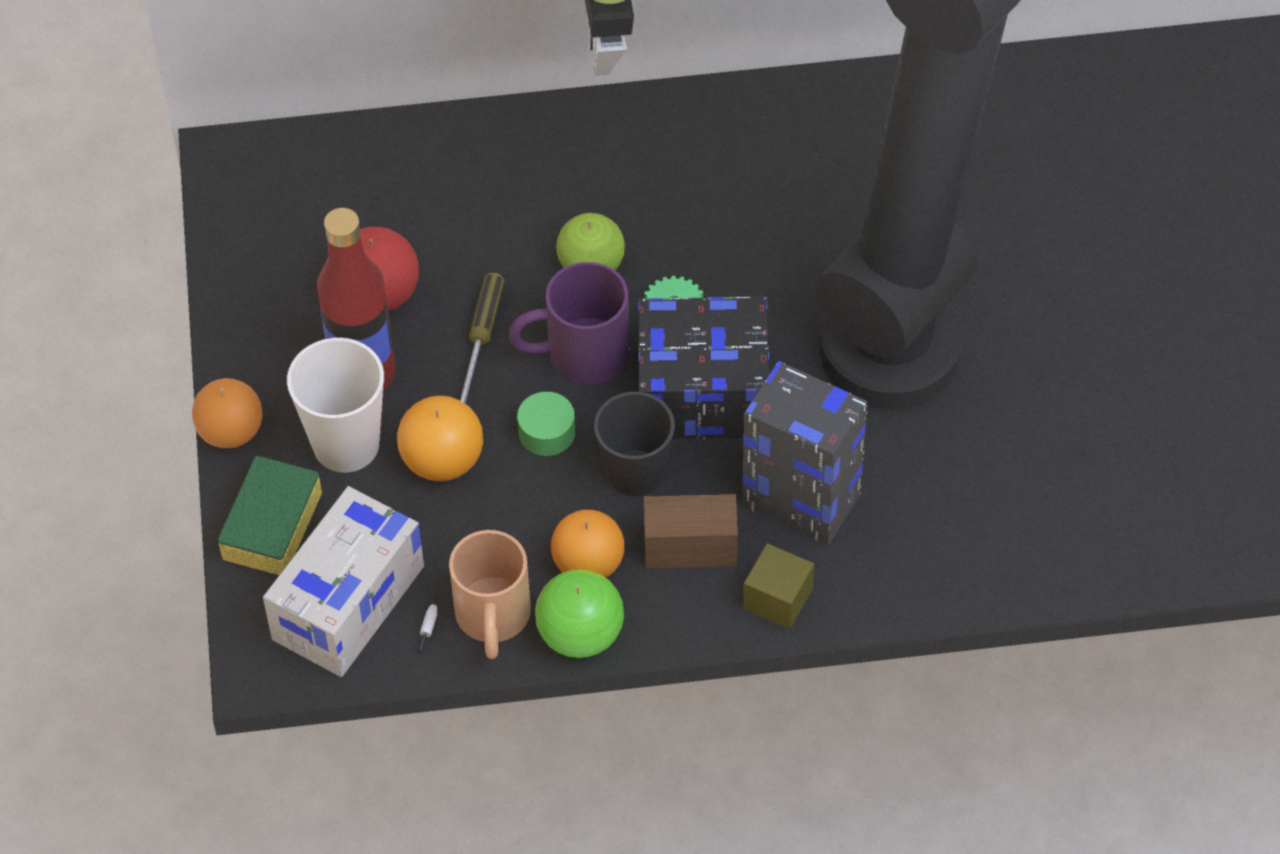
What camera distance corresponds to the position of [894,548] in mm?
3062

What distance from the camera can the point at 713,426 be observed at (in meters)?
3.111

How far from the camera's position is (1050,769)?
3.875 m

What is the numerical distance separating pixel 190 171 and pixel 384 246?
25.8 centimetres

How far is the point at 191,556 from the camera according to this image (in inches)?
159.31

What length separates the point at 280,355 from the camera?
3.186 meters

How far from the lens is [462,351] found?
3.186 meters

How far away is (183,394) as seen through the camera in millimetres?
4173

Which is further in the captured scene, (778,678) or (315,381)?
(778,678)

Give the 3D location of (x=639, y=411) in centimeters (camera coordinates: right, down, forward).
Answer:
(0.0, -1.4, 307.7)

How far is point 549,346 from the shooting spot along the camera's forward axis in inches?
124.27

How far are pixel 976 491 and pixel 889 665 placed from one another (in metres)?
0.886

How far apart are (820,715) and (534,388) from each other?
89.3cm

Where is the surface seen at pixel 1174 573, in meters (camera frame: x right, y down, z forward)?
(0.477, 0.131, 3.043)

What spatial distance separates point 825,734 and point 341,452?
101.1 centimetres

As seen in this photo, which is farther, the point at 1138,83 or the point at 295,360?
the point at 1138,83

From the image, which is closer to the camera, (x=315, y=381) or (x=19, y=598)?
(x=315, y=381)
